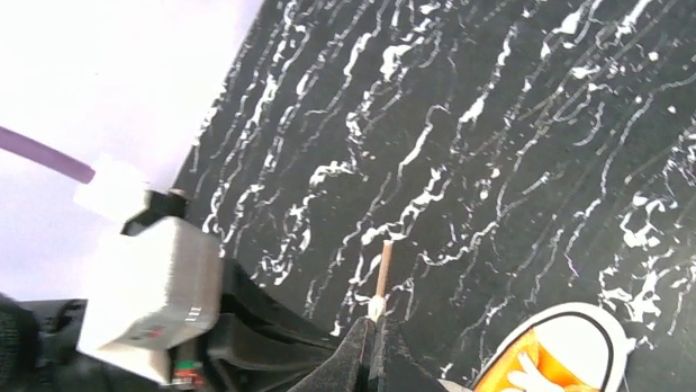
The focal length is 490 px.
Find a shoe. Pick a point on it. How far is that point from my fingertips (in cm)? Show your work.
Where the fingertips would meet: pixel (375, 327), depth ≈ 14.9 cm
Shoe: pixel (557, 361), depth ≈ 35.4 cm
Ahead = object depth − fingertip depth = 35.4 − 14.9 = 20.5 cm
Right of the fingertips ≈ 12.1 cm
Down from the fingertips ≈ 4.9 cm
Straight-line distance = √(ahead² + right² + down²) = √(20.5² + 12.1² + 4.9²) = 24.3 cm
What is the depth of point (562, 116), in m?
0.419
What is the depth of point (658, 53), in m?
0.385
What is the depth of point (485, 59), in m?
0.467
